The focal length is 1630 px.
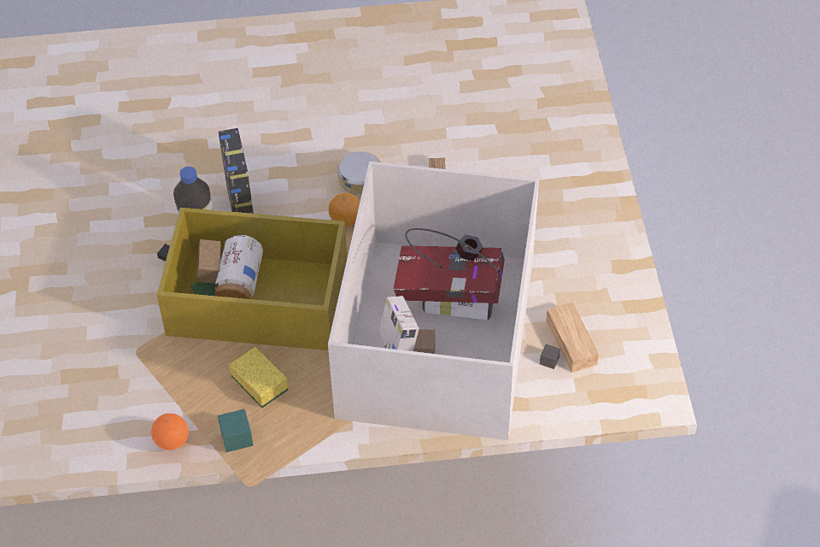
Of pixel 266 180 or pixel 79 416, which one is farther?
pixel 266 180

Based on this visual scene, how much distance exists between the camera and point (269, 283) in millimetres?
2974

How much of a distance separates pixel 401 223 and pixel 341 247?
0.467 ft

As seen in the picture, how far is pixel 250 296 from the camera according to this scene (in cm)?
286.6

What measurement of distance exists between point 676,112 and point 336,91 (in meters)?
1.291

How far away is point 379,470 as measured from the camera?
3594 mm

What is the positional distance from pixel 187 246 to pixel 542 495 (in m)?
1.047

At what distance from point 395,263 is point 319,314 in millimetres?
252

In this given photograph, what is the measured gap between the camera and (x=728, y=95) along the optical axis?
428.7cm

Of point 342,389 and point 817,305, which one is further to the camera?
point 817,305

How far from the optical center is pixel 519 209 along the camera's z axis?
9.499ft

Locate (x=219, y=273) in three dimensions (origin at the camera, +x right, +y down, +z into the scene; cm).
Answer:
(-33.8, -0.1, 287.9)

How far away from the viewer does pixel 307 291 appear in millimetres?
2960

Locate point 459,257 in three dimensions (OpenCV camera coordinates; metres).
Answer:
(0.086, -0.028, 2.855)

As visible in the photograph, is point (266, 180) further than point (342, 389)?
Yes

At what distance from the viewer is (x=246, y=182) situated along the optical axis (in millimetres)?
2956

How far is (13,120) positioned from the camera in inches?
127.58
